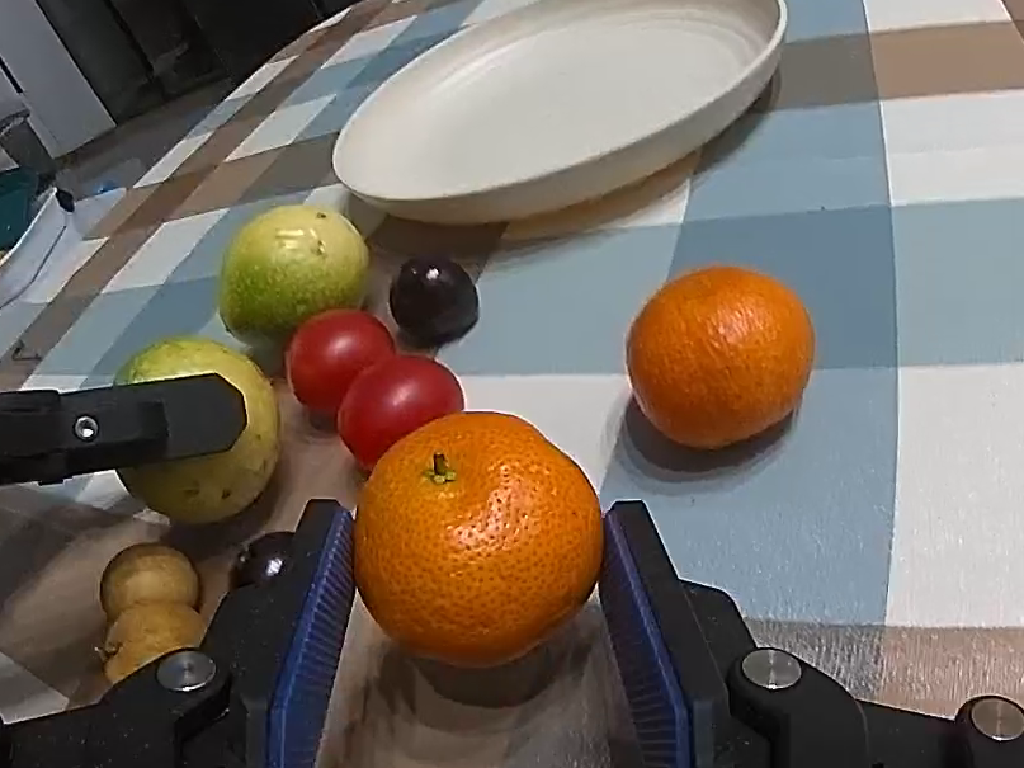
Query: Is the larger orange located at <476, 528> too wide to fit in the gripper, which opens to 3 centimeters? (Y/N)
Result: Y
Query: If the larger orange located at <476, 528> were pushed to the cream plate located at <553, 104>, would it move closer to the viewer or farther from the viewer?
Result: Farther
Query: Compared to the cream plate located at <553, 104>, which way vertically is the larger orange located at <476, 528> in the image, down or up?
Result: Down
